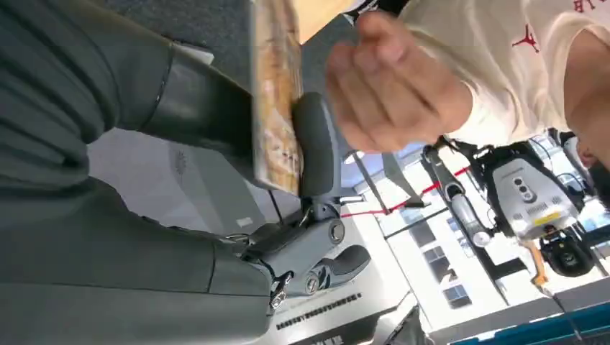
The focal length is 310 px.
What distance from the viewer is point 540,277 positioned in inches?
58.04

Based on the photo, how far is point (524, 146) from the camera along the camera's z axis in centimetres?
159.1

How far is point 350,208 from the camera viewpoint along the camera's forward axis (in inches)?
219.47

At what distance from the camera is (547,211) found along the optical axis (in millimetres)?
1419

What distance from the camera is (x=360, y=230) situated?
215.83 inches
